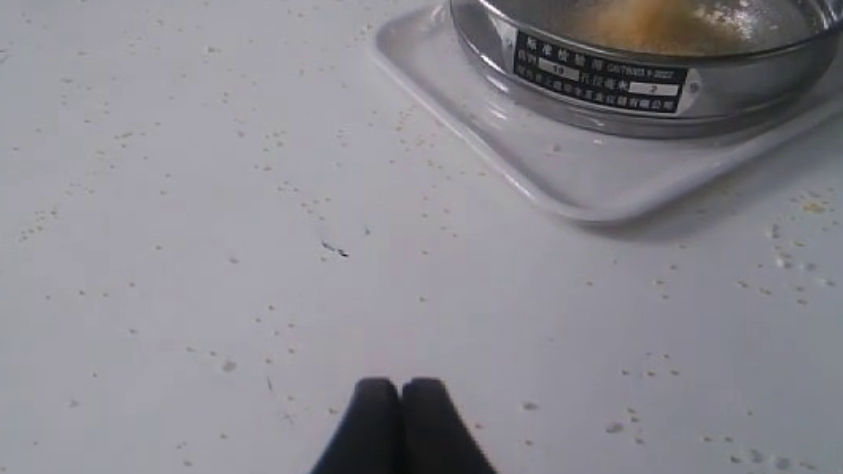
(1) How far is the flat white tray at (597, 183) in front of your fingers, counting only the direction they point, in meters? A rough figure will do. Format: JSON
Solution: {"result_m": 0.22}
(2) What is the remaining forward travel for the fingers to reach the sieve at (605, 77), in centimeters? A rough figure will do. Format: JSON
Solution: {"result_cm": 24}
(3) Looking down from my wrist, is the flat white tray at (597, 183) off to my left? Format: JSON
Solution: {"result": false}
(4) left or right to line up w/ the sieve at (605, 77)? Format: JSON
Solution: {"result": "right"}
